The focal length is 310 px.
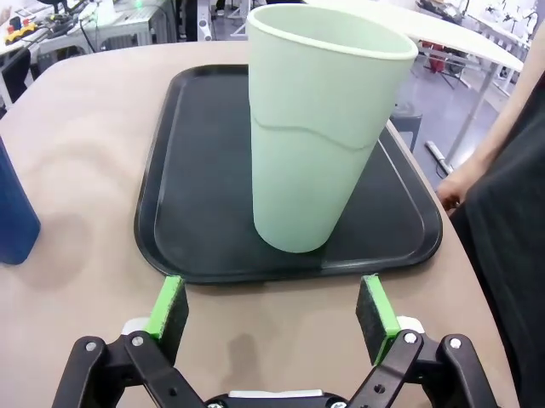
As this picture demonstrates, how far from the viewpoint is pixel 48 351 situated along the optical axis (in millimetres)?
161

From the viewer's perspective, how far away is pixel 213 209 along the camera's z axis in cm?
25.4

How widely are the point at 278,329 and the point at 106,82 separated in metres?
0.441

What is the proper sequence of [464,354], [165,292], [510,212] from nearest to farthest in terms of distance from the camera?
[464,354] < [165,292] < [510,212]

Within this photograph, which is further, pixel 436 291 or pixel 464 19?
pixel 464 19

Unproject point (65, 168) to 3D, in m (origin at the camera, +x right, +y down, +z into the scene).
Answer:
(-0.224, -0.046, 0.277)

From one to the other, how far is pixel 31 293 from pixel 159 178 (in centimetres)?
15.5

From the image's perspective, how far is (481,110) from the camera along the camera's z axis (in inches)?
95.54

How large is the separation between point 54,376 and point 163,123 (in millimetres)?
265

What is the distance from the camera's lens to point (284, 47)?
0.116m

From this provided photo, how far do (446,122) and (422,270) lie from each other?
243.8 centimetres

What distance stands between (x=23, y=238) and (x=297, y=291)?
0.760ft

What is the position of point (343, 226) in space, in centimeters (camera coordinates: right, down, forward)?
(5.9, 1.3, 25.6)

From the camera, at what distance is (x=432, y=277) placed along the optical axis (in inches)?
9.18

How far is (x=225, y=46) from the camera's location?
1.691 ft

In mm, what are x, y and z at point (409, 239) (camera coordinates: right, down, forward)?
(119, 24, 253)

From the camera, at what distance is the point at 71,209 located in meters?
0.243

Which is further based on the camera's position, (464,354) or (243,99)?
(243,99)

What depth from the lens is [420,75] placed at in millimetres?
2796

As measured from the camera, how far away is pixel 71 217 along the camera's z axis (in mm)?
237

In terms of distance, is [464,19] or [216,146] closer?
[216,146]

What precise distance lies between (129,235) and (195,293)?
77 millimetres

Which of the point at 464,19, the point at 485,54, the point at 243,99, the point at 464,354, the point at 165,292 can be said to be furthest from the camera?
the point at 464,19
